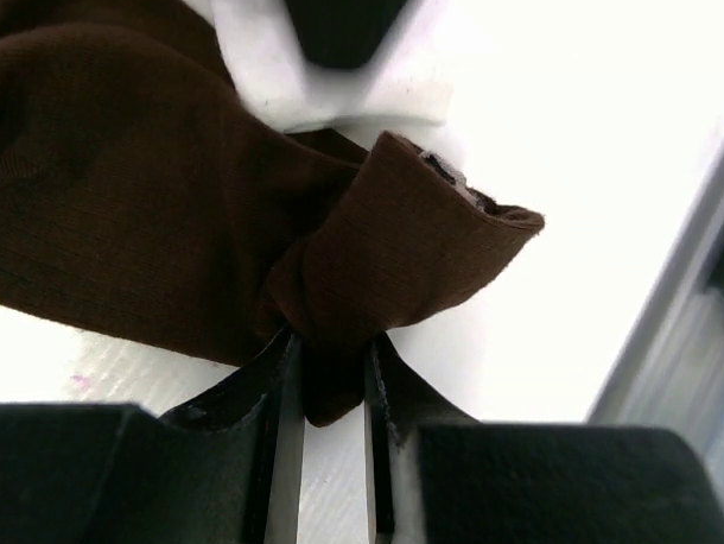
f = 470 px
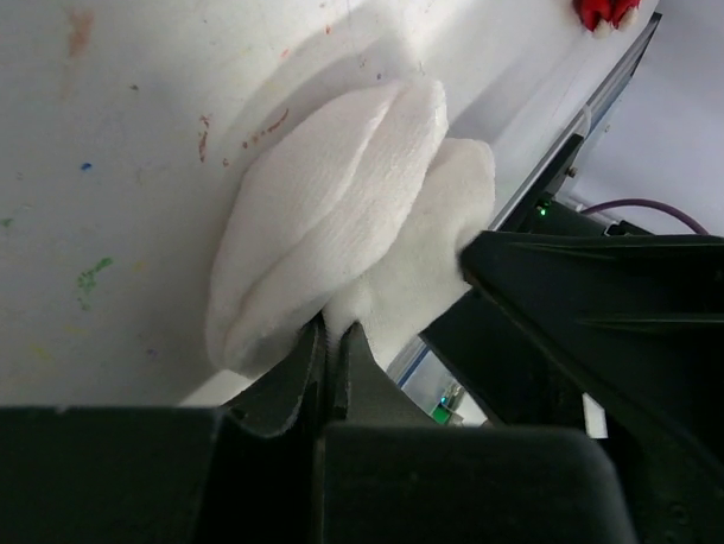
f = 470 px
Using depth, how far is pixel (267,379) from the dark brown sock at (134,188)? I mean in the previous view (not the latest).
7.5 centimeters.
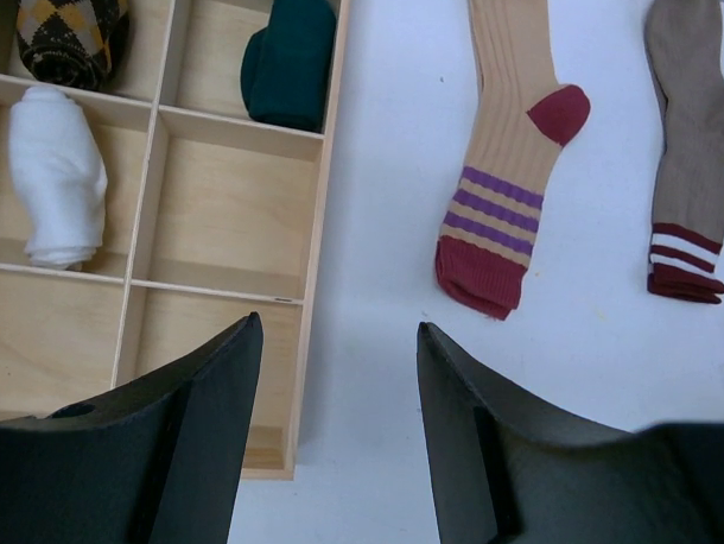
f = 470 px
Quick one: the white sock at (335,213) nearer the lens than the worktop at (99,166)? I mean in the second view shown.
No.
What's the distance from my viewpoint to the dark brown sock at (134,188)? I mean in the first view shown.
13.2 centimeters.
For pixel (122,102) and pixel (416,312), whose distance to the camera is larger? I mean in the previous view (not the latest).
Pixel (416,312).
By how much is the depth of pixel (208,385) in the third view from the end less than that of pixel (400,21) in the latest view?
23.2 centimeters.
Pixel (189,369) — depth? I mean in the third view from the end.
14.6 centimeters.
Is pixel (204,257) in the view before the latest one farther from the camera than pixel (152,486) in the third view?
Yes.
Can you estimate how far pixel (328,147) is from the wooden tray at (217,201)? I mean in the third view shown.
9.2 centimeters.
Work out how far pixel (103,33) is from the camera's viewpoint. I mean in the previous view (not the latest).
6.0 centimeters.
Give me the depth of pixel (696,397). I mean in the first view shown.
23.4 centimeters.
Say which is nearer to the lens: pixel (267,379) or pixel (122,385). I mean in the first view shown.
Pixel (267,379).
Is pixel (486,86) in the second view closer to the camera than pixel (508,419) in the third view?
No.
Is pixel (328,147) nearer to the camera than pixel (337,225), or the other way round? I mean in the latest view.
Pixel (328,147).
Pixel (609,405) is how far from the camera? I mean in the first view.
21.4 centimeters.
